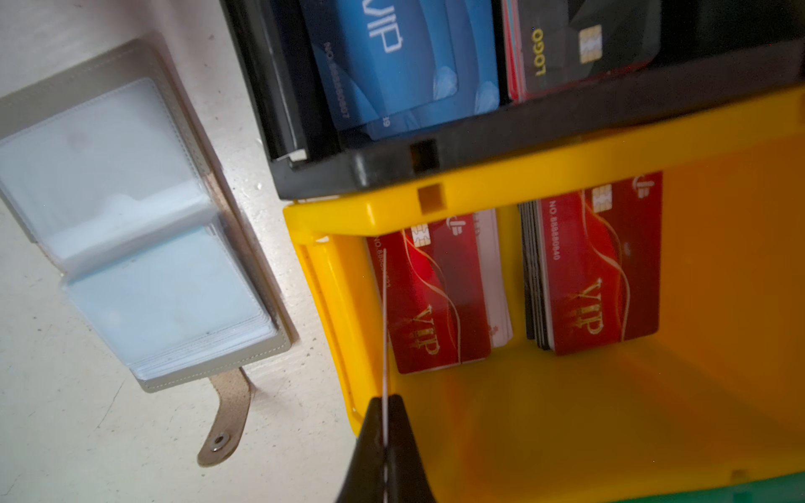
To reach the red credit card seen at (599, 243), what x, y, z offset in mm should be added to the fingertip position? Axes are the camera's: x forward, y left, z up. (40, -102, 54)
